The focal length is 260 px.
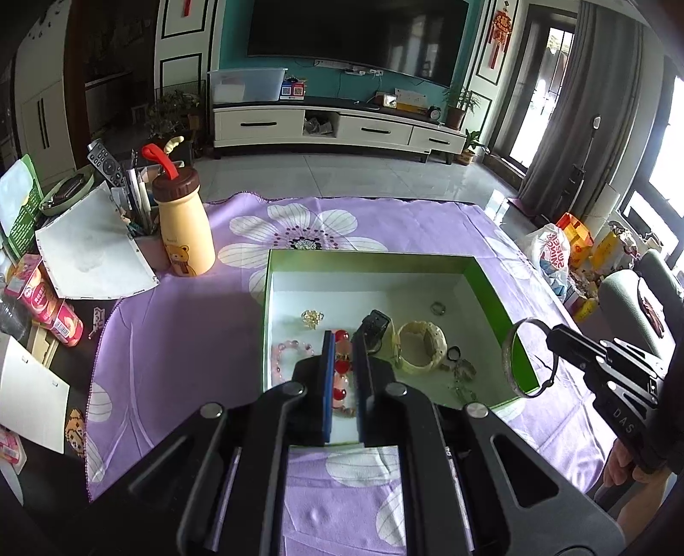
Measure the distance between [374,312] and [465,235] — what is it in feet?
1.195

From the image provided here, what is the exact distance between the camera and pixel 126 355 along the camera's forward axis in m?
0.222

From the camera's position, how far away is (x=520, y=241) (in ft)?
3.609

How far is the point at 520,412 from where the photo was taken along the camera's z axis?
25.0cm

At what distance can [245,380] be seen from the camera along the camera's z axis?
9.67 inches

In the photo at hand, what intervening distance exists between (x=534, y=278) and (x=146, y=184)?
75.6cm

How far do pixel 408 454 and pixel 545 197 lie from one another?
8.182 ft

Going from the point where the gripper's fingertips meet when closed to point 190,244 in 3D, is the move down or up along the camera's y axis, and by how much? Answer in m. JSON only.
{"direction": "up", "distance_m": 0.068}

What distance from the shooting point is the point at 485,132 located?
88.76 inches

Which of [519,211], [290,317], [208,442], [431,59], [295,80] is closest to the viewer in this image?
[208,442]

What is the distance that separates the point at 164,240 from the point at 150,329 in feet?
0.380

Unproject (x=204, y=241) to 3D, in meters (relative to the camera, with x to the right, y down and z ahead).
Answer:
(-0.182, -0.040, 0.314)

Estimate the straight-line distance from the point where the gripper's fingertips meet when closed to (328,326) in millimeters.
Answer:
183

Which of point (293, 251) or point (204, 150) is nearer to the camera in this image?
point (293, 251)

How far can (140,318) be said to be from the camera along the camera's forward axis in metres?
0.261

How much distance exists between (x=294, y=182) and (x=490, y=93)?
224.3cm

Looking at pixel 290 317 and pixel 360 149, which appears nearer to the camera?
pixel 290 317

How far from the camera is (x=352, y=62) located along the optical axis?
149.7cm

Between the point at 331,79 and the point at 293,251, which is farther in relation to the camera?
the point at 331,79

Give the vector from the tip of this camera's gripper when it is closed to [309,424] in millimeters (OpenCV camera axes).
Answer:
(-9, 9, -66)

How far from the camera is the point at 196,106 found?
4.223ft

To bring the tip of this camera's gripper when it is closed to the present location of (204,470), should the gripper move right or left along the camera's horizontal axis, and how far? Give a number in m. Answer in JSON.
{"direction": "left", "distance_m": 0.031}

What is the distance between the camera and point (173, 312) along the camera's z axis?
0.280 m

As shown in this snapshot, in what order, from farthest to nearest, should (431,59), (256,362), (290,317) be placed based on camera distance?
(431,59), (290,317), (256,362)

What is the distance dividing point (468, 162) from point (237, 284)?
2650mm

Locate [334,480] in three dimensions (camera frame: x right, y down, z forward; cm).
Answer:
(-0.7, 19.5, 18.7)

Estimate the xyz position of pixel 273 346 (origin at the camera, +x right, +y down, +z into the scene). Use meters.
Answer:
(-0.076, 0.084, 0.278)
